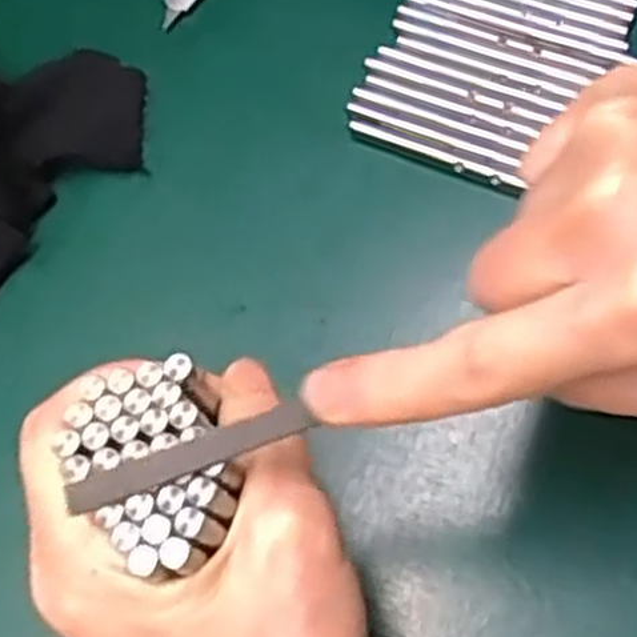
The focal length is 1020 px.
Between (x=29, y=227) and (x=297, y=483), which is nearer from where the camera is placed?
(x=297, y=483)

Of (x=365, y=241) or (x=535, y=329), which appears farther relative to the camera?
(x=365, y=241)

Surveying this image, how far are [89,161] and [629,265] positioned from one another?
223 millimetres

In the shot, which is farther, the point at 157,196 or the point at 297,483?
the point at 157,196

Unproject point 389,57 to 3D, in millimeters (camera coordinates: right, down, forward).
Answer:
(25, -91, 350)

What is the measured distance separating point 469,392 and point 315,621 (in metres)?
0.064

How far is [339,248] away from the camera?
331 mm

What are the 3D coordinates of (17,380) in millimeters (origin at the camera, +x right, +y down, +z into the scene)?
(-93, 18, 337)

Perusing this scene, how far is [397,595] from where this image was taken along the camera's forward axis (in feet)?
0.936

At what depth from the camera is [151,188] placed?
1.154 ft

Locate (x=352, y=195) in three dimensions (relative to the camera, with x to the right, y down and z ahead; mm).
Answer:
(11, -41, 336)

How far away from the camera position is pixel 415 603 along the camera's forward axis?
0.284m

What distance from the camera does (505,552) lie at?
0.928ft

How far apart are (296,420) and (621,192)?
85mm

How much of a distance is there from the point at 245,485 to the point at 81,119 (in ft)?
0.572

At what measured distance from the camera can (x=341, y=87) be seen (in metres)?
0.352

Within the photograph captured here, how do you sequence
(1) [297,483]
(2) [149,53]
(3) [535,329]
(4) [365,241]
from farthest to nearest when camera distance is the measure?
(2) [149,53] > (4) [365,241] > (1) [297,483] > (3) [535,329]

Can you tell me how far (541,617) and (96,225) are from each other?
0.188 meters

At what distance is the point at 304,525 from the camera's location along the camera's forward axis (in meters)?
0.232

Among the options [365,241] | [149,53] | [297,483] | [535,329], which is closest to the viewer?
[535,329]

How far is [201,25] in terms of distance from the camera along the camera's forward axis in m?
0.372

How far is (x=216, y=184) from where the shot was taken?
0.350m

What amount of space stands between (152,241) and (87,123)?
0.051 meters
